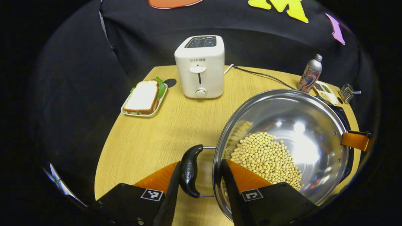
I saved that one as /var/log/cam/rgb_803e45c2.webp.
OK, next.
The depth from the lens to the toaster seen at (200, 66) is 10.0 in.
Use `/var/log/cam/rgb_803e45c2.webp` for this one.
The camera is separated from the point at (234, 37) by 17.0 in.
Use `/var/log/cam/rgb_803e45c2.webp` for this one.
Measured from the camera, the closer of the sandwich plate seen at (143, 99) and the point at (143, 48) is the sandwich plate seen at (143, 99).
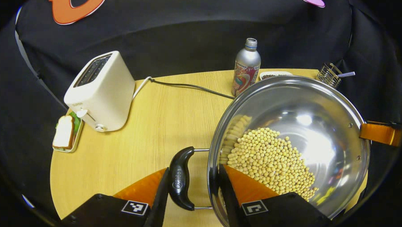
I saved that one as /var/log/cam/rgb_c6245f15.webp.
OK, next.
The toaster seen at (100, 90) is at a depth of 10.2 in.
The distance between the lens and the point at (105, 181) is 10.1 in.
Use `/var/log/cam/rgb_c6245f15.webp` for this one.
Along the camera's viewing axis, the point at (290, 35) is 16.8 in out.
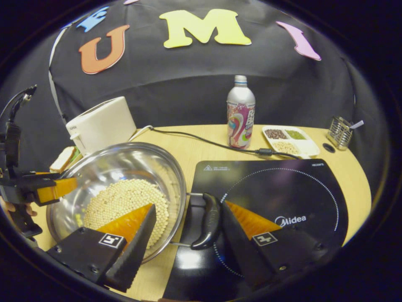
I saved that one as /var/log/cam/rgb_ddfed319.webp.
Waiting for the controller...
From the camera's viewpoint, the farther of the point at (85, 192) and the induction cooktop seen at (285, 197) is the point at (85, 192).
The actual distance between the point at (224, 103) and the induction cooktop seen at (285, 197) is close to 19.0 in.
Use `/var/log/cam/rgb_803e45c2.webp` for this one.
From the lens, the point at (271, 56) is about 18.9 in away.
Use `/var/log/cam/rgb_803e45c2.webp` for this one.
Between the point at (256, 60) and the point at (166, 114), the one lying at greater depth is the point at (256, 60).
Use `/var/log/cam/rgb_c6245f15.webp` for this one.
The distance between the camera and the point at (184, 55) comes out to 20.9 in.
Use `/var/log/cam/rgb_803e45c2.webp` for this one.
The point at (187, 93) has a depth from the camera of 13.3 in.
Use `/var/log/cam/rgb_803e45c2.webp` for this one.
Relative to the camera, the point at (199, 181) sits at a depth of 8.1 in.
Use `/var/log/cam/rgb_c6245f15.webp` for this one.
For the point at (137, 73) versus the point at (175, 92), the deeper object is the point at (137, 73).
